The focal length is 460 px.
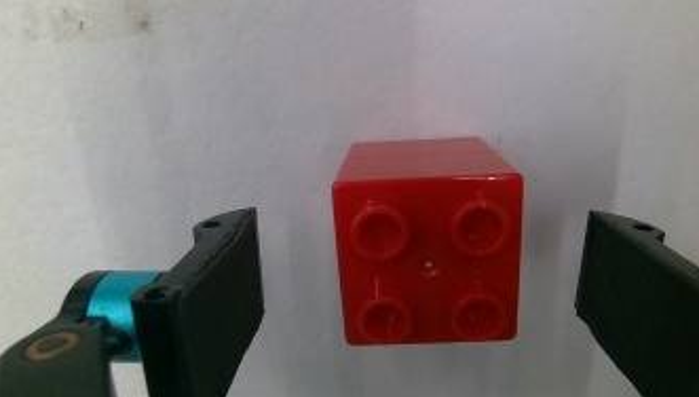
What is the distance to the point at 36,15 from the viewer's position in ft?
0.376

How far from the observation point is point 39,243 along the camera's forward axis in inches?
5.17

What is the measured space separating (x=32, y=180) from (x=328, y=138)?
3.16 inches

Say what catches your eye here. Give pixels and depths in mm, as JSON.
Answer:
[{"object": "red brick", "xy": [427, 241], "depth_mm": 72}]

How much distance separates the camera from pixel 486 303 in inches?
2.90

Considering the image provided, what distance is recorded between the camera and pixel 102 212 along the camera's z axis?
12.7 cm

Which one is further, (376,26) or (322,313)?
(322,313)

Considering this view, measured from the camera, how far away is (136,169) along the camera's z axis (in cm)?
12.2

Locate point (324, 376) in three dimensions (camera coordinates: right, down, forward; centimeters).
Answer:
(-0.7, 5.3, 13.4)

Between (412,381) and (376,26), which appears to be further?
(412,381)

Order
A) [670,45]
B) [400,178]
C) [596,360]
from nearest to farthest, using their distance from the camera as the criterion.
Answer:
[400,178], [670,45], [596,360]

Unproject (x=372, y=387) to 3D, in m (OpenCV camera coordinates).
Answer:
(0.007, 0.056, 0.133)

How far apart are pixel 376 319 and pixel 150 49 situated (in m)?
0.085

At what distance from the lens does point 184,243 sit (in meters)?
0.127

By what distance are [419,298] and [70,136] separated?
0.330ft

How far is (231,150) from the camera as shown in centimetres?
11.8

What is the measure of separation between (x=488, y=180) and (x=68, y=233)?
4.56 inches

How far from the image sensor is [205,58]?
0.370 ft
